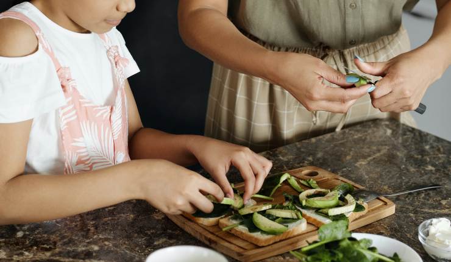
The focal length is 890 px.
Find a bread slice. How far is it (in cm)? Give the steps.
Position in the image: (261, 236)
Endpoints: (219, 226), (305, 230)
Span in the image = sqrt((305 - 219)^2 + (230 - 226)^2) = 86 px
Physical span: about 12.5 cm
Depth = focal length * physical span / span in the image = 890 * 12.5 / 86 = 129.4 cm
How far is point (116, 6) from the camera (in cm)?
136.8
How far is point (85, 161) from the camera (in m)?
1.47
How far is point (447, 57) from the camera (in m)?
1.55
